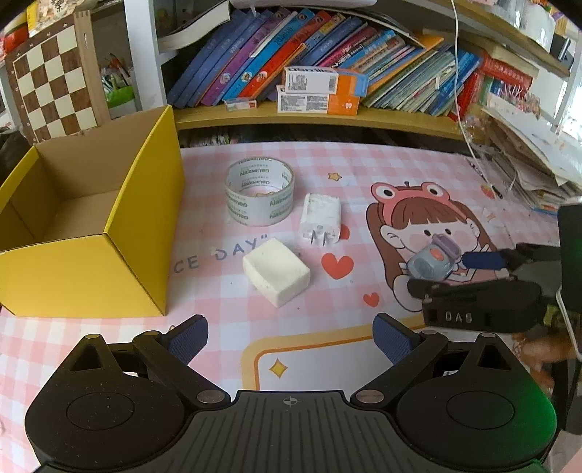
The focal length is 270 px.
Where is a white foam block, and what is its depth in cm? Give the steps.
Position in the image: (271, 266)
Edge pixels: (253, 249), (298, 294)
Size in the image = √((298 − 253)² + (294 − 249)²) = 64 px
Actual size ≈ 5.7 cm
Depth = focal length × actual size / size in the image = 270 × 5.7 / 64 = 24.0 cm
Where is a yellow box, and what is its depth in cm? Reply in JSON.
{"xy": [90, 204], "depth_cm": 32.0}
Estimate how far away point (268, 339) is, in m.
0.225
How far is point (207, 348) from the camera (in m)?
0.216
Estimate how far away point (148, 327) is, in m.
0.222
